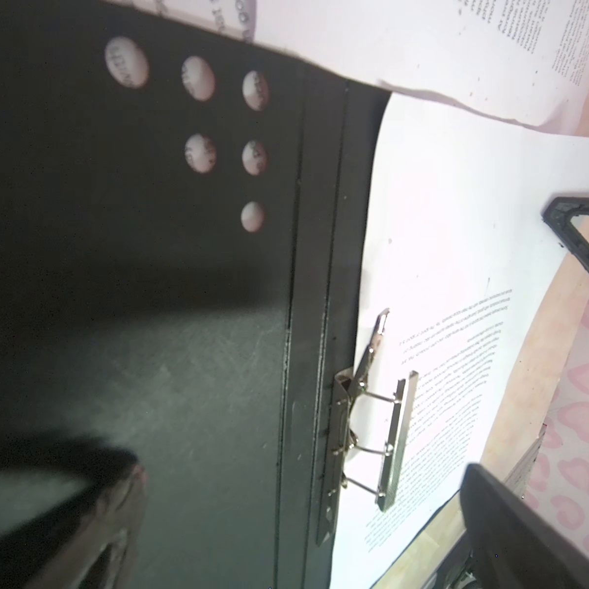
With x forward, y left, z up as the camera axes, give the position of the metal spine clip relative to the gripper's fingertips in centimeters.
[4.7, -2.1, 1.6]
